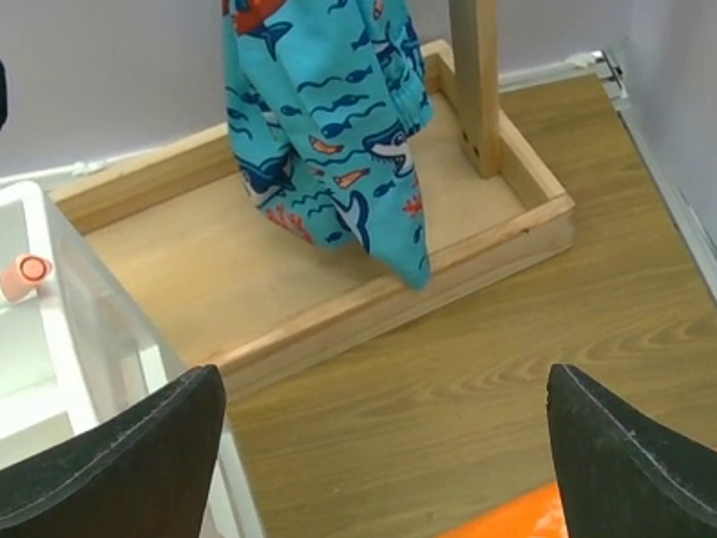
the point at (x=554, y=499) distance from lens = 429 mm
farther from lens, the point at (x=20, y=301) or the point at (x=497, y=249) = the point at (x=497, y=249)
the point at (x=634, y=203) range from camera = 591 mm
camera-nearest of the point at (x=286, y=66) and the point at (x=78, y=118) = the point at (x=286, y=66)
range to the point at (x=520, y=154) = 571 mm
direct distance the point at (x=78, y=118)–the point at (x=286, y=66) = 387 mm
